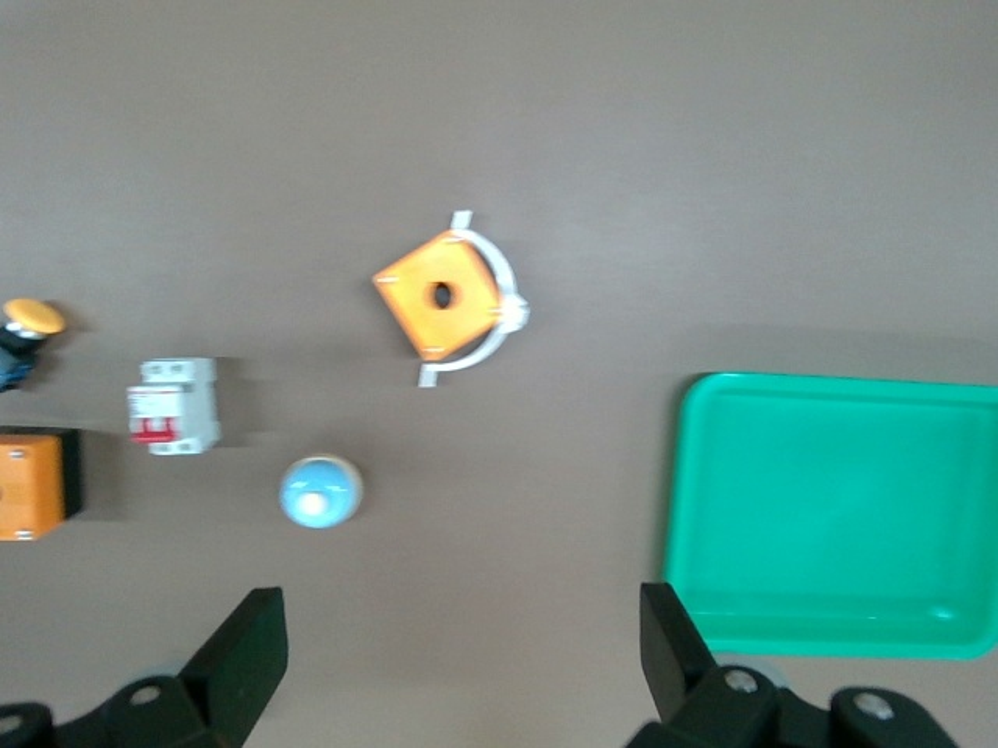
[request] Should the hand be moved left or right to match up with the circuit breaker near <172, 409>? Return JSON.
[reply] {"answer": "left"}
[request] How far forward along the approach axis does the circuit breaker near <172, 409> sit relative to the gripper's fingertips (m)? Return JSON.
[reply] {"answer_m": 0.304}
